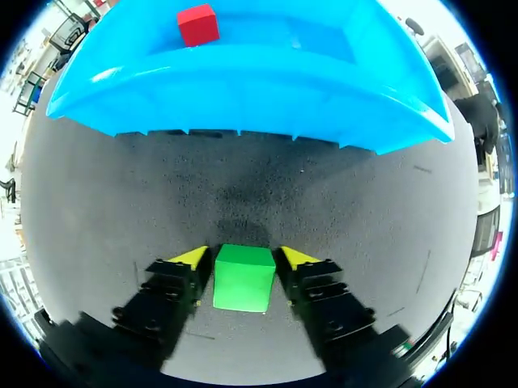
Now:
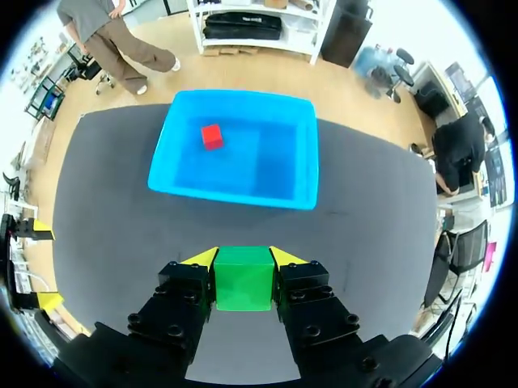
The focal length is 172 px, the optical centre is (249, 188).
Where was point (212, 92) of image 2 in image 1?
out of view
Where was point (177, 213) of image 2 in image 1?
[119, 174]
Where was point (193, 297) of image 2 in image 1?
on the gripper
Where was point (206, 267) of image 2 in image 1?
on the gripper
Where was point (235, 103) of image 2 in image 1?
out of view
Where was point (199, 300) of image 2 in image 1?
on the gripper
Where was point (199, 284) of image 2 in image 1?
on the gripper
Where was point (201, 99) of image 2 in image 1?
out of view
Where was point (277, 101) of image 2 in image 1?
out of view
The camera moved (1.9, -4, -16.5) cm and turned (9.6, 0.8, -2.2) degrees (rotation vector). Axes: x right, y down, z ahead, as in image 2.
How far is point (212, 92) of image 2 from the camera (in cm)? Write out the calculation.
In image 1: out of view, so can't triangulate
Depth: about 23.4 cm
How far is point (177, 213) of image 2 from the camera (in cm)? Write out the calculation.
In image 1: (119, 174)
Lens distortion: too large to triangulate
Depth: about 27.0 cm
